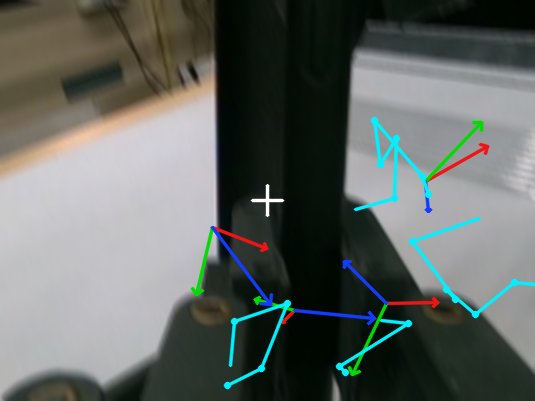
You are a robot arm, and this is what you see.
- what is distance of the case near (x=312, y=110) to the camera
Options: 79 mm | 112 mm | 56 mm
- 79 mm
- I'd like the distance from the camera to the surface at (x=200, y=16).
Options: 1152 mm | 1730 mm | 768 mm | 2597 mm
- 1730 mm
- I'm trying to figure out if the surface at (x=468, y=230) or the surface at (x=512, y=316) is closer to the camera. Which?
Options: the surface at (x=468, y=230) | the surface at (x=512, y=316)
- the surface at (x=512, y=316)
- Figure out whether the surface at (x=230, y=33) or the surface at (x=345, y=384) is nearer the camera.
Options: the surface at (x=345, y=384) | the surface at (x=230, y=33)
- the surface at (x=345, y=384)
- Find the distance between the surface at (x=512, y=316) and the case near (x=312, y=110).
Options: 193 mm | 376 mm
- 193 mm
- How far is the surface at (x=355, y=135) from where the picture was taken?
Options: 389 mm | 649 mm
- 389 mm
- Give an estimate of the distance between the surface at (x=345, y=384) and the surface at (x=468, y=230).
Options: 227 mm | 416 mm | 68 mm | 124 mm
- 227 mm
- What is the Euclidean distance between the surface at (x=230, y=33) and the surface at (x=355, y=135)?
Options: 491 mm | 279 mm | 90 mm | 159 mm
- 279 mm
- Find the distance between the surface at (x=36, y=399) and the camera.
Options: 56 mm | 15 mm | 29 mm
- 56 mm
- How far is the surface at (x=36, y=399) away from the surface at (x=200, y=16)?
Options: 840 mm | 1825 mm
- 1825 mm
